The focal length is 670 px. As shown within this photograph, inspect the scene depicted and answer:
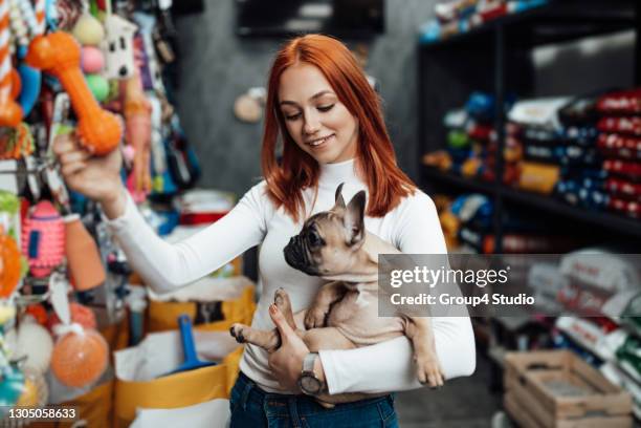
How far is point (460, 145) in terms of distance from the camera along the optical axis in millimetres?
4250

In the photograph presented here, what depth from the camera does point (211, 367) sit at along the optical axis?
1512 mm

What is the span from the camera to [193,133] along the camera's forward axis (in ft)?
15.6

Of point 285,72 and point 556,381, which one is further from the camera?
point 556,381

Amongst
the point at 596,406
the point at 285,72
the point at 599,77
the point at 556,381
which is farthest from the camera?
the point at 599,77

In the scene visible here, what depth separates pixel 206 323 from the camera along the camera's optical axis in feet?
6.17

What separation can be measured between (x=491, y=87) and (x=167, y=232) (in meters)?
2.77

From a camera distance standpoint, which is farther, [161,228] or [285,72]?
[161,228]

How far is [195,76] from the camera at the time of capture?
4.73 meters

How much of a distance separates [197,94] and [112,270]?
292 cm

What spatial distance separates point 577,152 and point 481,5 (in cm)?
121

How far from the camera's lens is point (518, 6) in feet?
10.1

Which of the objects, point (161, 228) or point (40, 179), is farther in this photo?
point (161, 228)

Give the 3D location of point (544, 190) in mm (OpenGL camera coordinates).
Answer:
(1026, 108, -3055)

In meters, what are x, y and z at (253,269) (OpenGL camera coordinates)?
(-0.30, -0.25, -2.98)

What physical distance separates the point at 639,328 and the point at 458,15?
2.41 m

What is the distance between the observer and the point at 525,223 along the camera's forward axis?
348 cm

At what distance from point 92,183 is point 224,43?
4057 mm

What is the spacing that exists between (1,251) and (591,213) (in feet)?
7.14

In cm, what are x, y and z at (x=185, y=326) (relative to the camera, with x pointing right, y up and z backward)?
(-35, -29, -172)

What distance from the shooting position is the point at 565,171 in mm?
2889

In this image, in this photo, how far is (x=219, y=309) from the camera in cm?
186

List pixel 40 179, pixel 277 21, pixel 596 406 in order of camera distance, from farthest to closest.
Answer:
pixel 277 21 → pixel 596 406 → pixel 40 179
